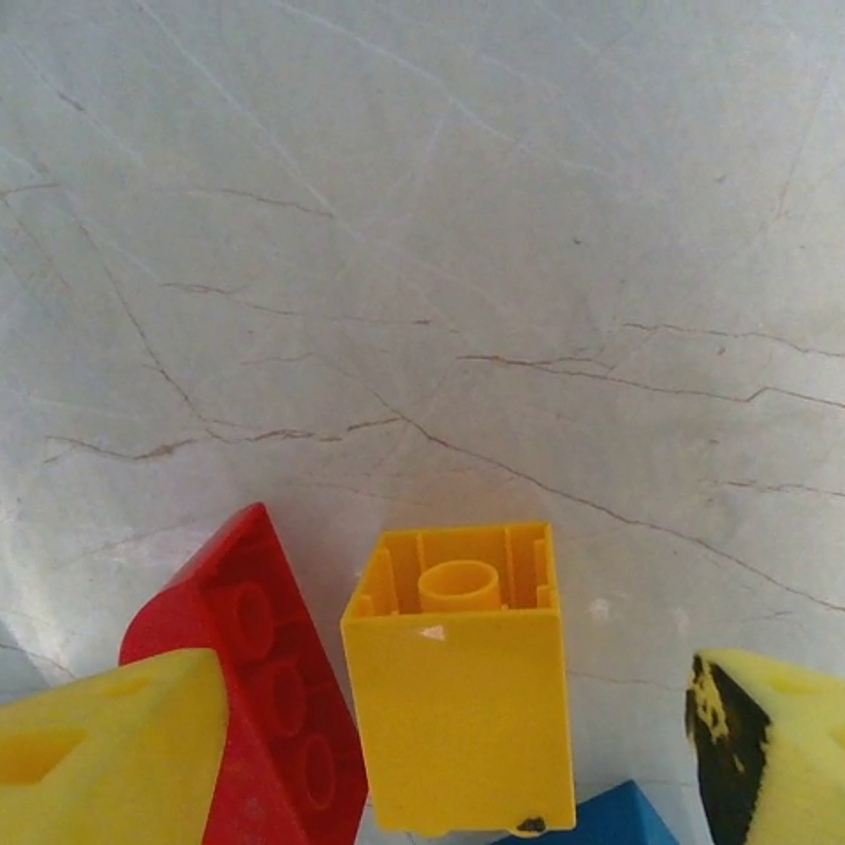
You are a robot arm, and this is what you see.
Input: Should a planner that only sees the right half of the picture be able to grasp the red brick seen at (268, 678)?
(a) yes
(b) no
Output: b
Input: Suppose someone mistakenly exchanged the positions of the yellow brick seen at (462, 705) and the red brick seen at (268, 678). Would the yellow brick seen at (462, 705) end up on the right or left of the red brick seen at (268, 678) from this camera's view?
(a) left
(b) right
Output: a
